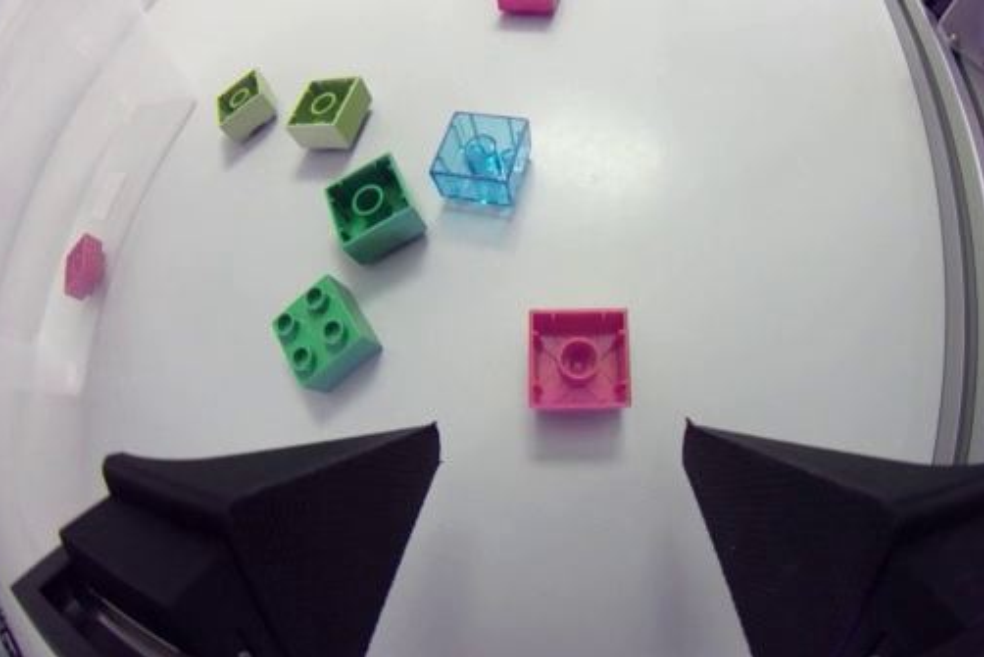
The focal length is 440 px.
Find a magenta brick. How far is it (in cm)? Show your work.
Pixel: (581, 340)
Edge pixels: (530, 359), (628, 359)
Apparent size = 628 - 530 = 98 px
Physical size: about 3.2 cm
Distance = focal length * physical size / apparent size = 440 * 3.2 / 98 = 14.4 cm
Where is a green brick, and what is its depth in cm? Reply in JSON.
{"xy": [324, 332], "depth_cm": 14.4}
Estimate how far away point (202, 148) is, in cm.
19.7
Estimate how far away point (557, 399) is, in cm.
14.2
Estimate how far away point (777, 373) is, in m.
0.16
